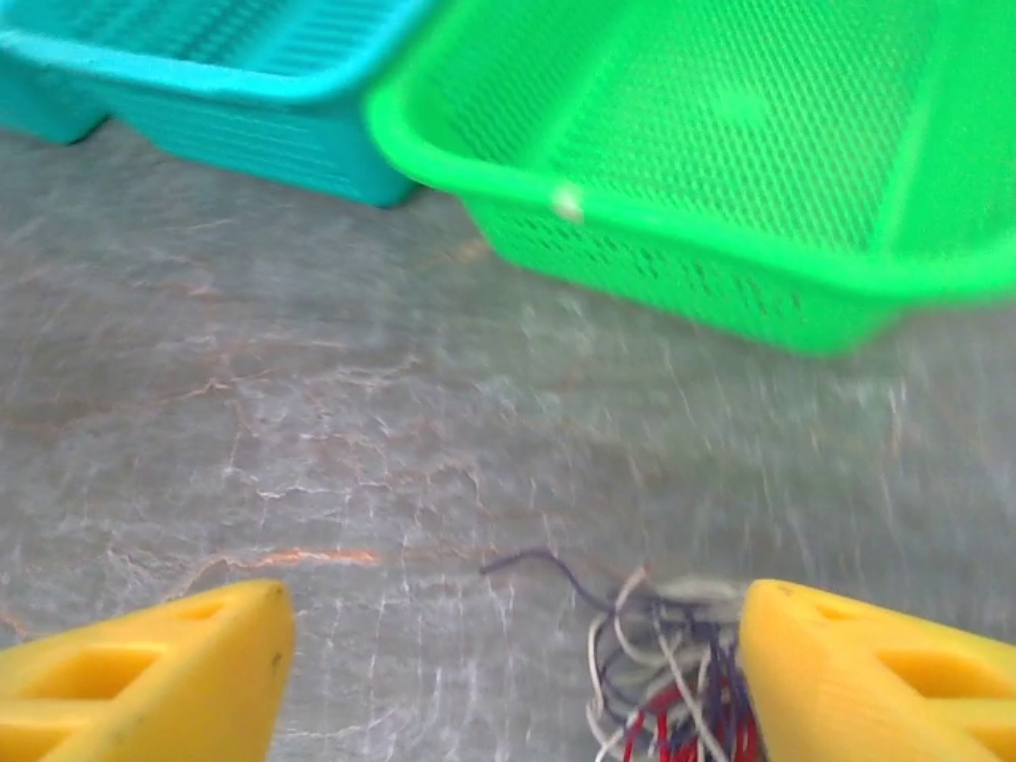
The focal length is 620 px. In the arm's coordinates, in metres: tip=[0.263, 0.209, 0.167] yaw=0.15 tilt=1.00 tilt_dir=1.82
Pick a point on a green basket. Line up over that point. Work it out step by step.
Green basket: at (785, 173)
Going straight down, the gripper lands at: (585, 688)
Offset right in the picture ~ 0.121 m
Offset up in the picture ~ 0.239 m
Picture right, in the arm's axes = (cos(yaw), sin(yaw)) = (cos(0.15), sin(0.15)) = (0.989, 0.149)
Picture up, in the arm's axes = (-sin(yaw), cos(yaw)) = (-0.149, 0.989)
Move = offset right * picture right + offset up * picture up = 0.121 * (0.989, 0.149) + 0.239 * (-0.149, 0.989) = (0.084, 0.254) m
Goal = tip + move = (0.263, 0.209) + (0.084, 0.254) = (0.347, 0.463) m
Length of the move = sqrt(0.084**2 + 0.254**2) = 0.268 m
Already lined up (within 0.02 m)? 0.268 >= 0.02, so no
